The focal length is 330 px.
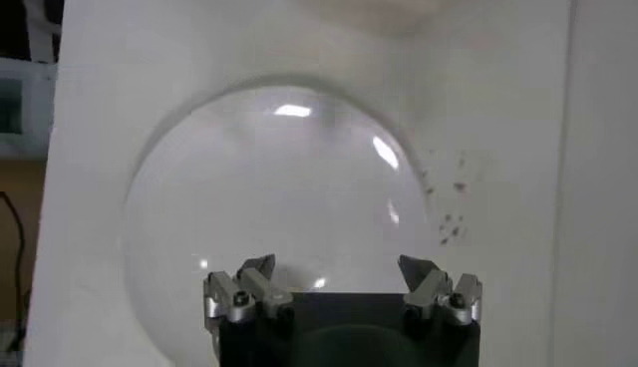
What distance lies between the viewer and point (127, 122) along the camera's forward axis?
0.33m

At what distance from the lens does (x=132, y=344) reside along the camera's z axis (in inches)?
12.98

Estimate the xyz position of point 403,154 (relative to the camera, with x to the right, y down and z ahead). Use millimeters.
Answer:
(88, -36, 361)

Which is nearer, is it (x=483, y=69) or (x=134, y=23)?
(x=134, y=23)

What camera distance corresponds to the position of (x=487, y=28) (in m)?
0.42

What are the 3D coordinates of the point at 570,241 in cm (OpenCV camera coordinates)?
(31.6, 6.9, 41.8)

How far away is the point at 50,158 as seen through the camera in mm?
317

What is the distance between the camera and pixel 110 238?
0.33 m

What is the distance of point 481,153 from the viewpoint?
1.360ft

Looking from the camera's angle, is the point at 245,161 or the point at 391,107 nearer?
the point at 245,161

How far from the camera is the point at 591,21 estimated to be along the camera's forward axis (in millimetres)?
419

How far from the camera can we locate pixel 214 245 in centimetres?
34.1

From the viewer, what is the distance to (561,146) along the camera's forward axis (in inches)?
17.27

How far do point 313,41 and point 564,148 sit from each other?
358mm

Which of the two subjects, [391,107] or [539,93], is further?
[539,93]

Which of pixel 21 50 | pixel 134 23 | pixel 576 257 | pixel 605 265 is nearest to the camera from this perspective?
pixel 134 23

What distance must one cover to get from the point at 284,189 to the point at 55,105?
237 millimetres

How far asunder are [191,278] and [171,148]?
0.13 metres

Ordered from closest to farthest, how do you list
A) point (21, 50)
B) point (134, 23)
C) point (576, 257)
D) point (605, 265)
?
point (134, 23), point (605, 265), point (576, 257), point (21, 50)

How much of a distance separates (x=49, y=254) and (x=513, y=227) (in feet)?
1.71

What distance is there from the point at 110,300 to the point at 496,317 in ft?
1.47

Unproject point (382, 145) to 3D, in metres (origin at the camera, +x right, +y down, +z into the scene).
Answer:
(0.065, -0.046, 0.361)

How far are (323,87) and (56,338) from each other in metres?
0.37
